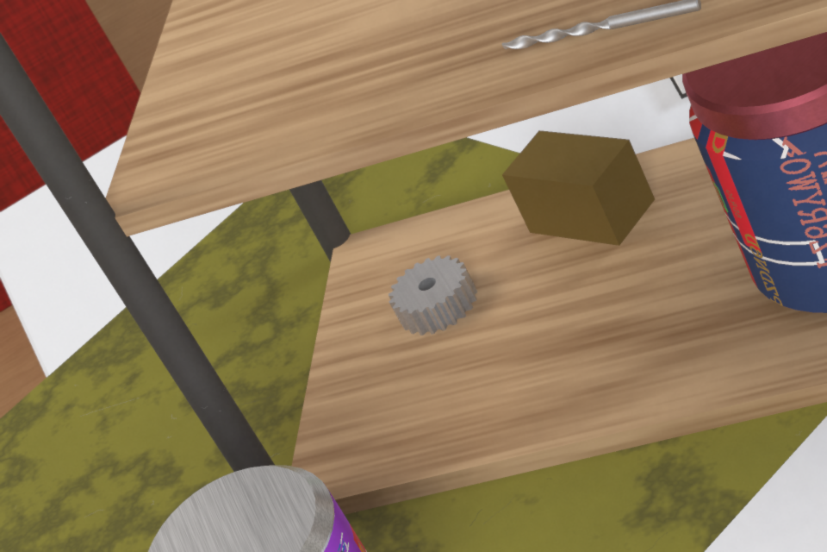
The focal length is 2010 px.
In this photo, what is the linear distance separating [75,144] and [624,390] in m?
2.158

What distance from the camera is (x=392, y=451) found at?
31.45 inches

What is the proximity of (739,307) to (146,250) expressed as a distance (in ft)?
1.145

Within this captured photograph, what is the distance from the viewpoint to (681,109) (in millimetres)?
913

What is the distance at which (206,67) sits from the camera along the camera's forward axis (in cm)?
76.8

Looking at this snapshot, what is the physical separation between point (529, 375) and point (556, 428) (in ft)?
0.120

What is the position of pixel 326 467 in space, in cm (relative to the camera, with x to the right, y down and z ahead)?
(-3.5, 7.7, 80.8)

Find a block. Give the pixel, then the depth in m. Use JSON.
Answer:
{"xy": [579, 186], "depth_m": 0.827}

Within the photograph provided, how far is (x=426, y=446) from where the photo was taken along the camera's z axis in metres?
0.793

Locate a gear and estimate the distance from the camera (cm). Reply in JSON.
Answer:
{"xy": [432, 295], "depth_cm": 84.4}

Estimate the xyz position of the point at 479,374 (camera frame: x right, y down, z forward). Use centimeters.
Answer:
(2.7, 4.0, 81.3)

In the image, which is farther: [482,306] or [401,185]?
[401,185]

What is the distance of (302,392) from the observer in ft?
2.845

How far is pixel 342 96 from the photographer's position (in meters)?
0.709

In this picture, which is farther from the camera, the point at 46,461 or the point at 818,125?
the point at 46,461

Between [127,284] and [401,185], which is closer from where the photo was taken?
[127,284]

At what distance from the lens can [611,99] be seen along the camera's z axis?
94.2 cm

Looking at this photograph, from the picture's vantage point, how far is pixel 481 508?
2.514ft

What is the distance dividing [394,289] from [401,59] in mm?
168
